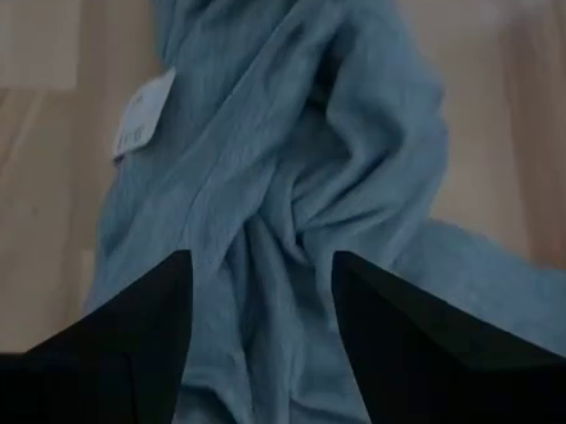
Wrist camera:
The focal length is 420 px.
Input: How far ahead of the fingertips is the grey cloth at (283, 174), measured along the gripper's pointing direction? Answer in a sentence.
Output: Along the tool axis, the grey cloth sits beyond the tool tip by 6.7 cm.
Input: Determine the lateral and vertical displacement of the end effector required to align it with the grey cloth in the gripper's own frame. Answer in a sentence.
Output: The sideways and vertical offset from the gripper's axis to the grey cloth is 1.4 cm right and 0.4 cm up.
